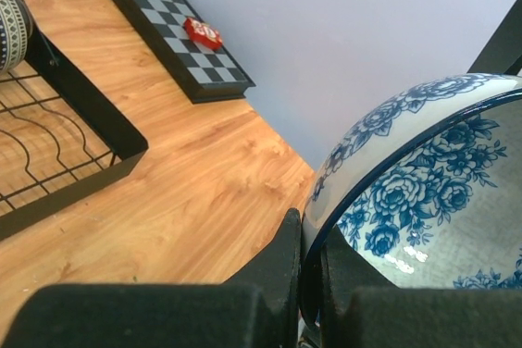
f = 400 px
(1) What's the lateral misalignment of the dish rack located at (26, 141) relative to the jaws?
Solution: left by 31.4 cm
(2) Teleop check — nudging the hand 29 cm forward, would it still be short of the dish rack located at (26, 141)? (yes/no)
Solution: no
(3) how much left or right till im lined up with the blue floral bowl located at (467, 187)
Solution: right by 6.3 cm
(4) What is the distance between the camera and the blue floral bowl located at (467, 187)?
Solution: around 16.1 cm
